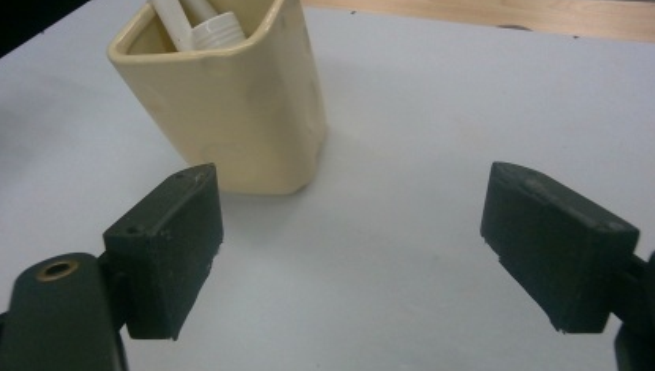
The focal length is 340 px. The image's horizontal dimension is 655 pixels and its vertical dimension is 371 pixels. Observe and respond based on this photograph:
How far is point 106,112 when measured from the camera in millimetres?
323

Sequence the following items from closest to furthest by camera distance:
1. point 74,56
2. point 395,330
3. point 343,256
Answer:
point 395,330 → point 343,256 → point 74,56

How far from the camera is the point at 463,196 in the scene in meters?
0.209

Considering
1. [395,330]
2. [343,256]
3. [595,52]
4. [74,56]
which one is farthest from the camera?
[74,56]

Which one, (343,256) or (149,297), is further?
(343,256)

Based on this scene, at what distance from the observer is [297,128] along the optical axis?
0.622 feet

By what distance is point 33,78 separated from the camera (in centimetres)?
38.6

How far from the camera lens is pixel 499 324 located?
6.49 inches

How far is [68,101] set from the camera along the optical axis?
0.345 meters

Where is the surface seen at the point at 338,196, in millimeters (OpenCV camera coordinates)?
(7, 7, 223)

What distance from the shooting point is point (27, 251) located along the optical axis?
23.7 centimetres

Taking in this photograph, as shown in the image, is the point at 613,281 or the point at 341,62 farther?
the point at 341,62

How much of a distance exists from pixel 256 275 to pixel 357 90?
16.8 centimetres

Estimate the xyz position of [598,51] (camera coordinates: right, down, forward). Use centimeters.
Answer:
(21.1, -10.5, 26.5)

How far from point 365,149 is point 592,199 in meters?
0.139

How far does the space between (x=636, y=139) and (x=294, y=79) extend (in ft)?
0.706

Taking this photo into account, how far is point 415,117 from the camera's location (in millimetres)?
254

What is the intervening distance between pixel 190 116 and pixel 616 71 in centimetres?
29.5

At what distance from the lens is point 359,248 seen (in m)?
0.200

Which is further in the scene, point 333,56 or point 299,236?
point 333,56

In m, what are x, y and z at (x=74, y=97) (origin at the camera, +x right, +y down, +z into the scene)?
(-0.259, -0.091, 0.348)

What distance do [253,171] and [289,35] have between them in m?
0.078

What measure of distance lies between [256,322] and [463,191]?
0.143 meters
